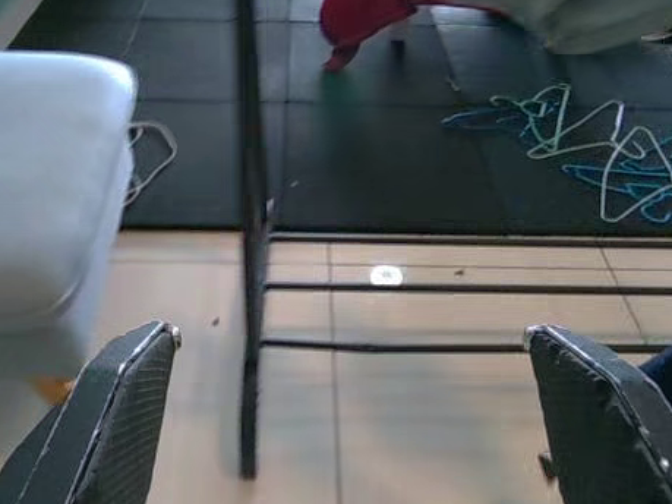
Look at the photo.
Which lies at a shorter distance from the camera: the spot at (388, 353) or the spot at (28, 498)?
the spot at (28, 498)
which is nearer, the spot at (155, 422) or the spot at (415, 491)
the spot at (155, 422)
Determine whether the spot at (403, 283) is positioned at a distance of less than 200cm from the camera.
yep
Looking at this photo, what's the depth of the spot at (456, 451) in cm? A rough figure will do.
about 85cm
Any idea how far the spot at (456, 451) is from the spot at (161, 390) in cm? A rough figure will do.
about 83cm
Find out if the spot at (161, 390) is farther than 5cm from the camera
yep
